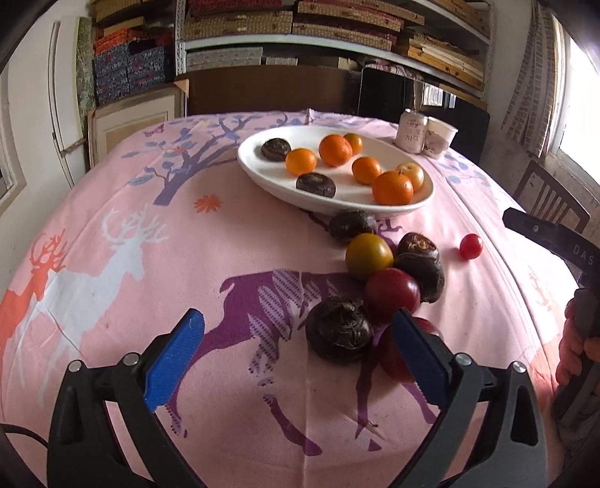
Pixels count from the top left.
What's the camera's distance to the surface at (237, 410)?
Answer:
approx. 10.4 cm
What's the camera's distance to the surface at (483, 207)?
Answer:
approx. 28.8 cm
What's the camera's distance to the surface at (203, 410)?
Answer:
approx. 10.0 cm
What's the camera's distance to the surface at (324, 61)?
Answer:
approx. 92.8 cm
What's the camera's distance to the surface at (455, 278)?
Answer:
approx. 18.5 cm
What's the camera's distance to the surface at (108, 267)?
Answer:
approx. 15.8 cm
